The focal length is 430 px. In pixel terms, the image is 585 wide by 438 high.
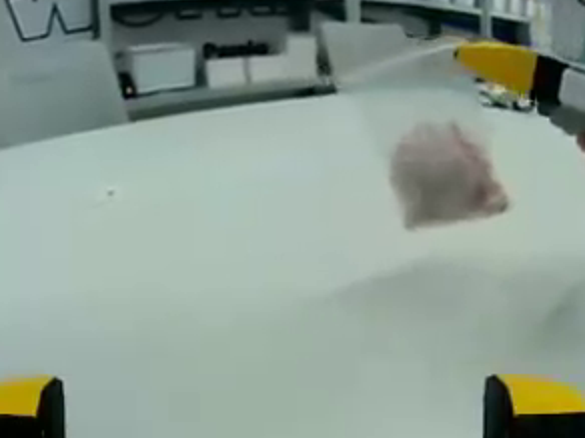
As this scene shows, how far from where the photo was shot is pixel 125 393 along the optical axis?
0.668ft

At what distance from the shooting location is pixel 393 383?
0.686 feet

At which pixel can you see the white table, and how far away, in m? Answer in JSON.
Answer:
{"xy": [185, 299], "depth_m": 0.293}

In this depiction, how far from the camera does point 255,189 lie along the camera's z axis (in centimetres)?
50.9

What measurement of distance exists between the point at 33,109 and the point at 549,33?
5605 millimetres

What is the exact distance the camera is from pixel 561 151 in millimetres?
654

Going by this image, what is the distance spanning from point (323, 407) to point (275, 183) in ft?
1.199

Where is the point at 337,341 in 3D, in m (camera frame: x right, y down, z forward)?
(0.027, 0.073, 0.245)

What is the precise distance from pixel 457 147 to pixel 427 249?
0.124 metres

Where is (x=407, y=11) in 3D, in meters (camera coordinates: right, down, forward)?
(1.095, -1.922, 3.516)

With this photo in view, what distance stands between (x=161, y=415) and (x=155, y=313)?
96mm

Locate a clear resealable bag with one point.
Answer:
[445, 175]

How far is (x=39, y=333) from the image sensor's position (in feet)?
0.809

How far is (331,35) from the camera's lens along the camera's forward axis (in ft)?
5.023

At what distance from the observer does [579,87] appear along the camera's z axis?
0.663ft

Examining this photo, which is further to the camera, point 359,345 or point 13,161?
point 13,161

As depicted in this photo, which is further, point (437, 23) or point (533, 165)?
point (437, 23)

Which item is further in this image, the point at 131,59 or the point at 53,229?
the point at 131,59

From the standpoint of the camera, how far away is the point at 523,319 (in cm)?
24.6
